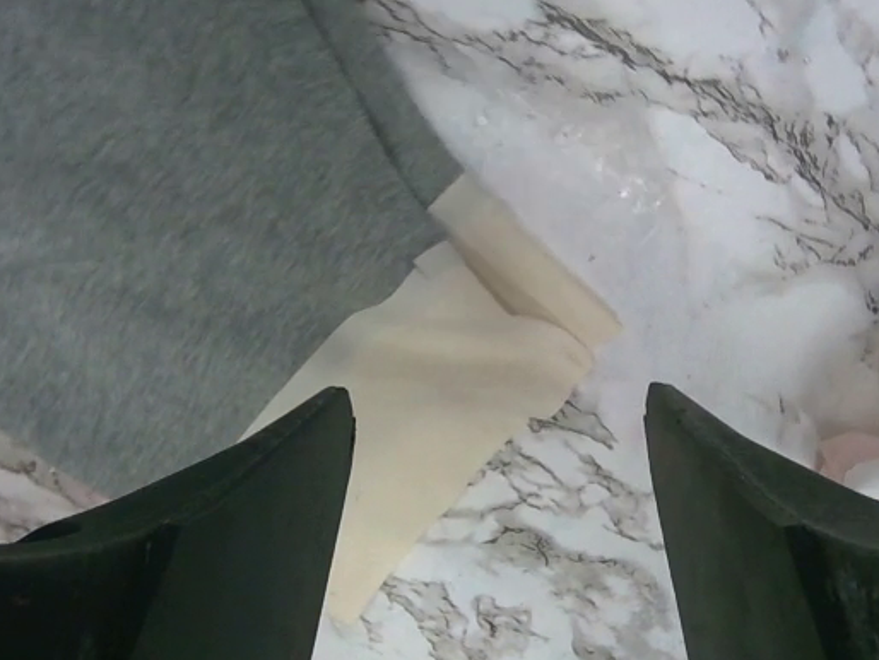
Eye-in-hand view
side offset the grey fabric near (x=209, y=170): left: 3.4 inches
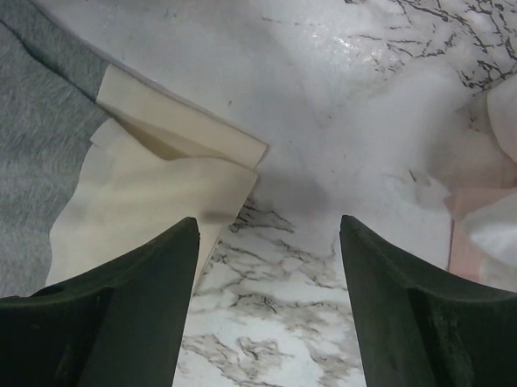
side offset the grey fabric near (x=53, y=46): left: 3.4 inches
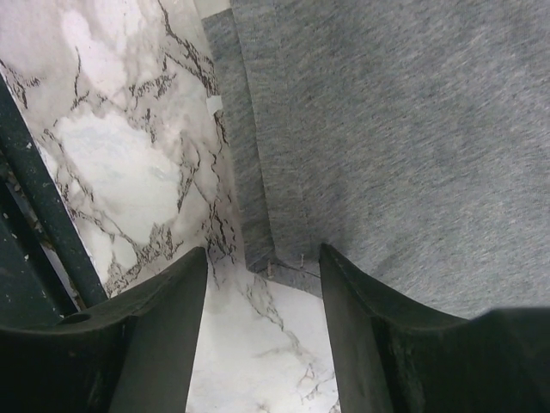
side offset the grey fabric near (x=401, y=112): right: 2.1 inches
